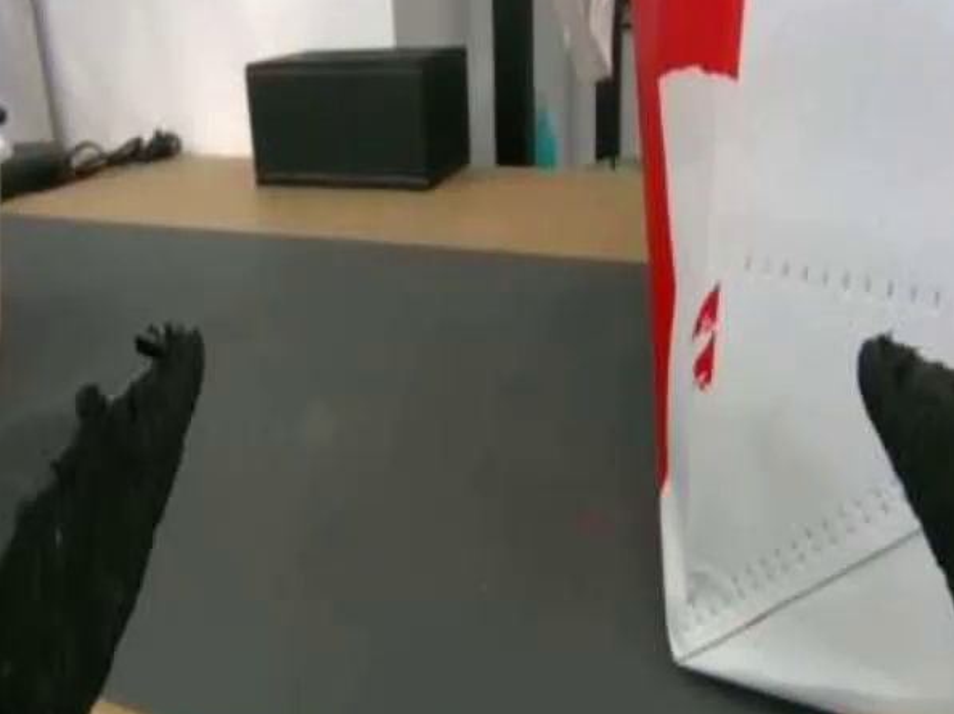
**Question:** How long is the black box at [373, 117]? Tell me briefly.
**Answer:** Somewhere around 22.6 cm.

